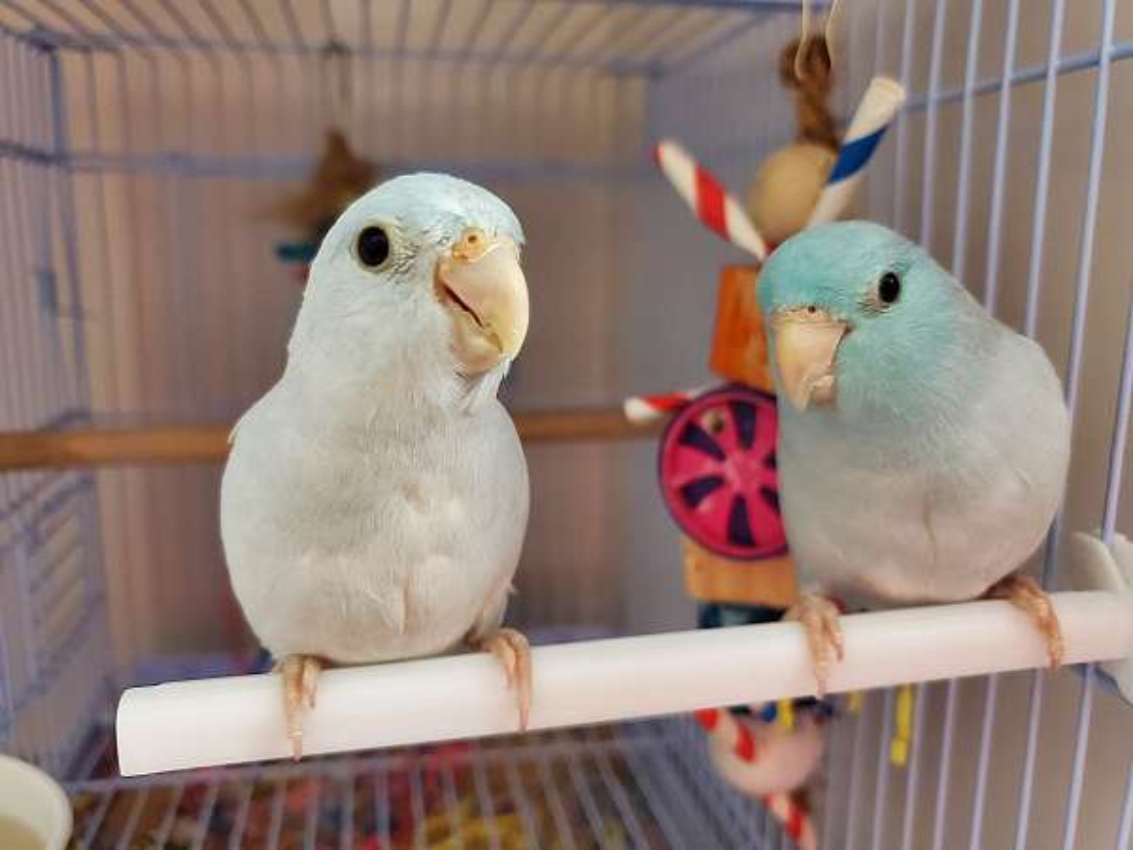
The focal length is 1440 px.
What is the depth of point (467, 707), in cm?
26.4
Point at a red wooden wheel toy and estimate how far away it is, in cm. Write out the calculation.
Pixel: (726, 473)
Edges: (712, 390), (737, 560)
Size in pixels = sqrt((737 - 712)^2 + (560 - 390)^2) = 172 px
Actual size ≈ 4.0 cm
Distance from the camera = focal length * actual size / size in pixels = 1440 * 4.0 / 172 = 33.5 cm
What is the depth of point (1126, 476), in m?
0.291
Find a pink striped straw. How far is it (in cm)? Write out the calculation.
Pixel: (709, 199)
Edges: (658, 142), (763, 259)
Size in pixels = sqrt((763 - 658)^2 + (259 - 142)^2) = 157 px
Actual size ≈ 3.5 cm
Distance from the camera = focal length * actual size / size in pixels = 1440 * 3.5 / 157 = 32.1 cm
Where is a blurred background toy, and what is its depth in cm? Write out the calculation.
Pixel: (744, 418)
Edges: (727, 781), (790, 44)
Size in pixels = sqrt((790 - 727)^2 + (781 - 44)^2) = 740 px
Actual size ≈ 17.1 cm
Distance from the camera = focal length * actual size / size in pixels = 1440 * 17.1 / 740 = 33.3 cm
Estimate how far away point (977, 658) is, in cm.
27.7
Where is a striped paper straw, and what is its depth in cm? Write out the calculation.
Pixel: (858, 148)
Edges: (820, 223), (892, 80)
Size in pixels = sqrt((892 - 820)^2 + (223 - 80)^2) = 160 px
Actual size ≈ 3.4 cm
Distance from the camera = focal length * actual size / size in pixels = 1440 * 3.4 / 160 = 30.6 cm
